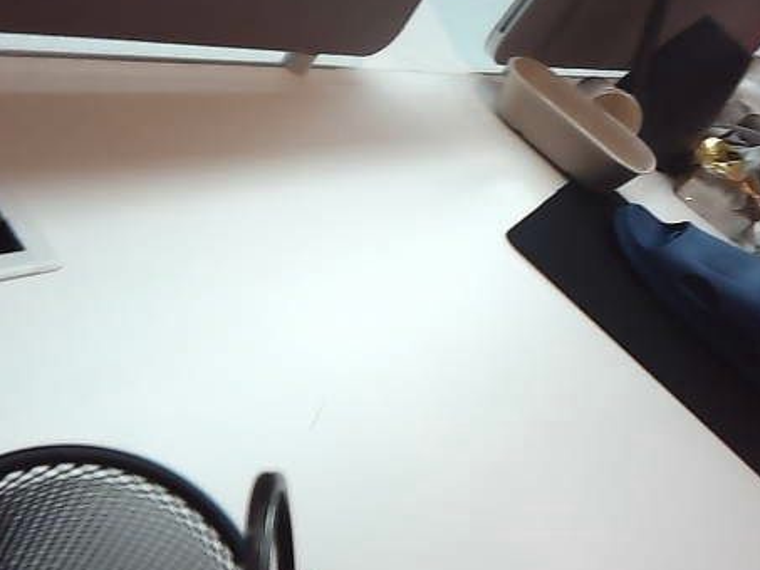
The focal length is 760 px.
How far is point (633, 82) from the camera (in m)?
0.946
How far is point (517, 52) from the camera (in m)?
0.892
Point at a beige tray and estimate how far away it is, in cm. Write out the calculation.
Position in the image: (574, 119)
Edge pixels: (496, 86), (655, 165)
Span in the image = √((655 - 496)² + (165 - 86)²) = 178 px
Real span ≈ 19.2 cm
Depth = focal length × real span / span in the image = 760 × 19.2 / 178 = 82.0 cm
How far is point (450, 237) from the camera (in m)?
0.588
